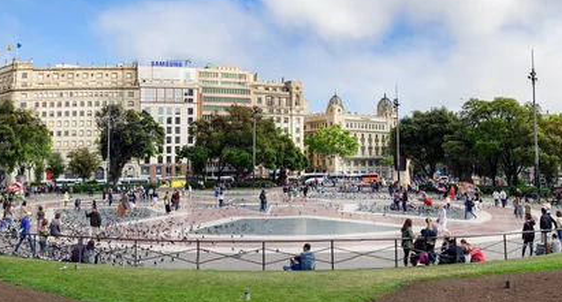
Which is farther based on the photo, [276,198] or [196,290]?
[276,198]

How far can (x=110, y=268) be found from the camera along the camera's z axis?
16243 mm

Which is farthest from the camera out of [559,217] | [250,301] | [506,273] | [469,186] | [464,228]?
[469,186]

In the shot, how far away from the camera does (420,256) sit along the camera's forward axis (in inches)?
693

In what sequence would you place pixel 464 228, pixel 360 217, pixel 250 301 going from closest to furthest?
pixel 250 301
pixel 464 228
pixel 360 217

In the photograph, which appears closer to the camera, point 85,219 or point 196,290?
point 196,290

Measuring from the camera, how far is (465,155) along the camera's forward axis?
71561 mm

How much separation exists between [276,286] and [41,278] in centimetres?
613

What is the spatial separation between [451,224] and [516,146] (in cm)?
3583

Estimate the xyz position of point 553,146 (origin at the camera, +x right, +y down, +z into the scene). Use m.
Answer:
(28.34, -0.47, 61.14)

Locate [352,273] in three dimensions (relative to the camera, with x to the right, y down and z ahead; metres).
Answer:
(1.85, 3.21, 15.28)

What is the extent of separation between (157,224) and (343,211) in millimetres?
15555

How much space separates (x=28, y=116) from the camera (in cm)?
7042

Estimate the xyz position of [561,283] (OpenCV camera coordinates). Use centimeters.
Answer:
(619, 292, 1313)

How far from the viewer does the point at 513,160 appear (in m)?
65.8

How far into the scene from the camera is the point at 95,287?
44.4 ft

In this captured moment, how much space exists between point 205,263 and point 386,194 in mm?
47896

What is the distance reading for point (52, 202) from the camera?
174 ft

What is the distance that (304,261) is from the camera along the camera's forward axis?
658 inches

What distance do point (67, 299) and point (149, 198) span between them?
1866 inches

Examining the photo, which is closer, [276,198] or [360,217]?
[360,217]

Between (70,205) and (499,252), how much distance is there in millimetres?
38578

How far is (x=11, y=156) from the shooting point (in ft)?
216
